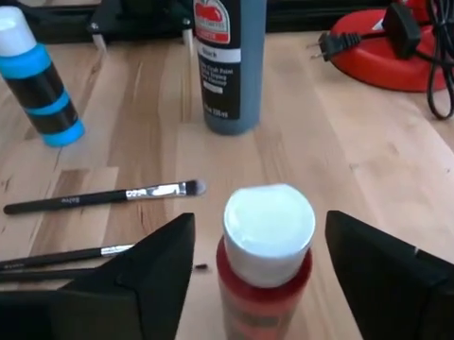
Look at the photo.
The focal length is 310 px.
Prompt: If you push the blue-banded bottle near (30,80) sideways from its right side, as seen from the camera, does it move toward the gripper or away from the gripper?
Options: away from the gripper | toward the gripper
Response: away from the gripper

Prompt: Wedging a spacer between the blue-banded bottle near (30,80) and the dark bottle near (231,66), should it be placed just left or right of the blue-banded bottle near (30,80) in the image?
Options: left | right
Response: right

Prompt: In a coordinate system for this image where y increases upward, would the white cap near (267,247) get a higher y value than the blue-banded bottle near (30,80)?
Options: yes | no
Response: no

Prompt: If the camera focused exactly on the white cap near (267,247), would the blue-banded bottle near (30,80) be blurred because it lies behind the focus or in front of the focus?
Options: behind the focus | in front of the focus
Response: behind the focus

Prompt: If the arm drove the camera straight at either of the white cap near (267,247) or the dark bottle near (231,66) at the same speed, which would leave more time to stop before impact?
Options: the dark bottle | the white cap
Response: the dark bottle

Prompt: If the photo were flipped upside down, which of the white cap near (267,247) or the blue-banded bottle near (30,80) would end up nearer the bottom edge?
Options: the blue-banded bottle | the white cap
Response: the blue-banded bottle

